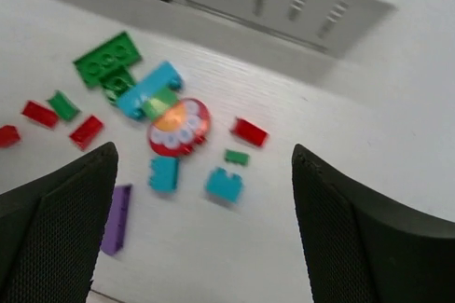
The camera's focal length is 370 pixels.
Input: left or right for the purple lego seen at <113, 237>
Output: Left
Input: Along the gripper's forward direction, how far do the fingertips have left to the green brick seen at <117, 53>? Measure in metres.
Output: 0.203 m
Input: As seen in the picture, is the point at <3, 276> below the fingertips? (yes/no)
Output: Yes
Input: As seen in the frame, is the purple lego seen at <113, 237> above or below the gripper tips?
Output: Below
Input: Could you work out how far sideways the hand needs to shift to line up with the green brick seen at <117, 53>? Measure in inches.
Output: Left by 3.9 in
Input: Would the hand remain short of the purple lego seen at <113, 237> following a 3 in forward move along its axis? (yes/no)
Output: No
